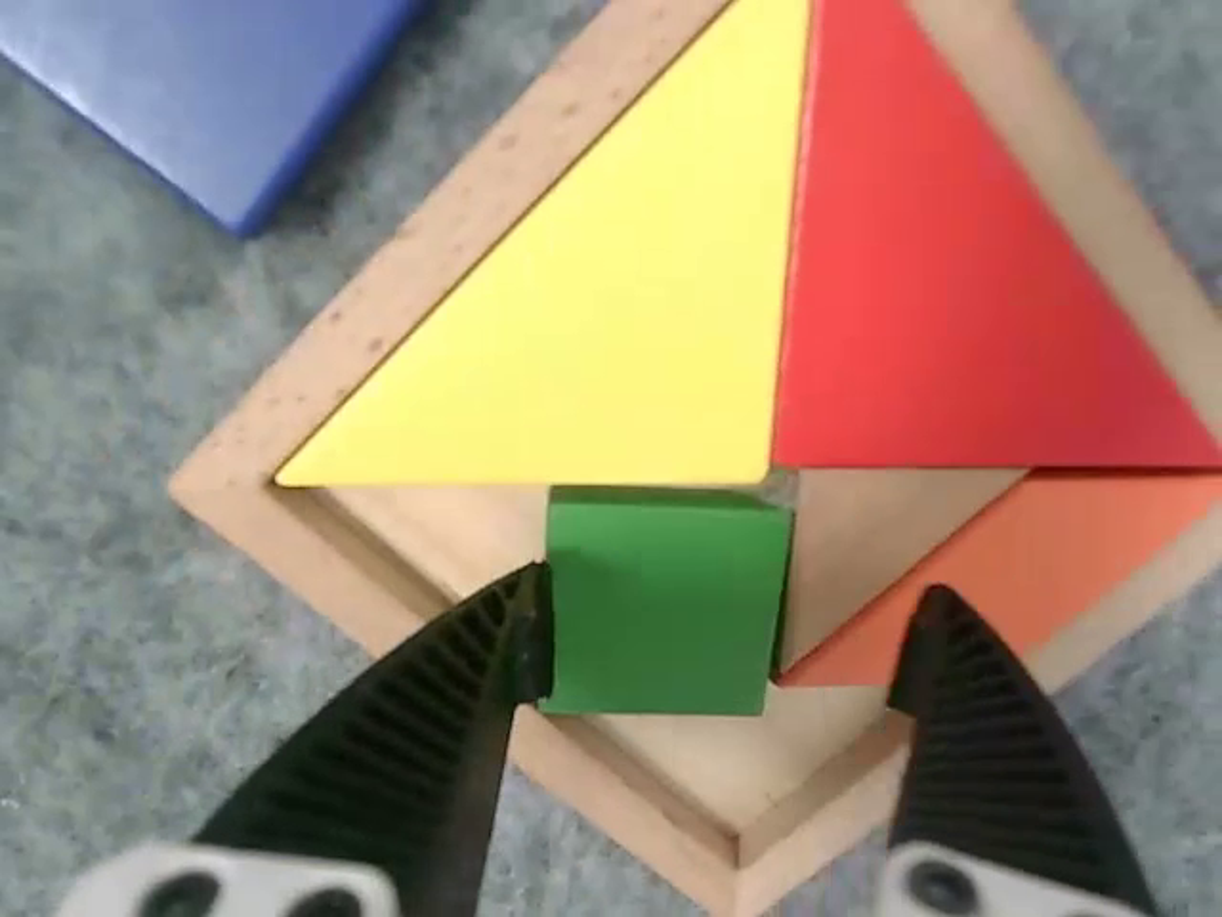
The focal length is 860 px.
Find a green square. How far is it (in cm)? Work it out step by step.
Position in the image: (669, 577)
Opposite edges: (662, 712), (671, 490)
Apparent size = √((671 − 662)² + (712 − 490)²) = 222 px
True size ≈ 3.7 cm
Depth = focal length × true size / apparent size = 860 × 3.7 / 222 = 14.3 cm
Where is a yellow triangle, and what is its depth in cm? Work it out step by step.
Position in the image: (604, 348)
Opposite edges: (521, 219), (768, 459)
Apparent size = √((768 − 521)² + (459 − 219)²) = 344 px
True size ≈ 5.0 cm
Depth = focal length × true size / apparent size = 860 × 5.0 / 344 = 12.5 cm
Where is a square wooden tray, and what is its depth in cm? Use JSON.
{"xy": [736, 807], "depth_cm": 15.5}
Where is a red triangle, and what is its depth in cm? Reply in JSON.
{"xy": [957, 335], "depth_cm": 12.7}
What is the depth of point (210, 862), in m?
0.072
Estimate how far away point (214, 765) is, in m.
0.147
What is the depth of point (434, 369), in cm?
12.3
